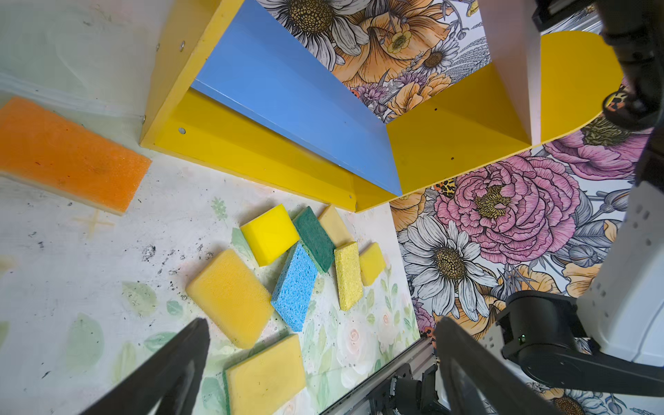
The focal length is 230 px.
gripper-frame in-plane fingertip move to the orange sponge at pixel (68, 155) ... 9.9 inches left; 0.8 inches up.
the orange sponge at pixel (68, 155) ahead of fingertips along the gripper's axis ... 6.7 inches.
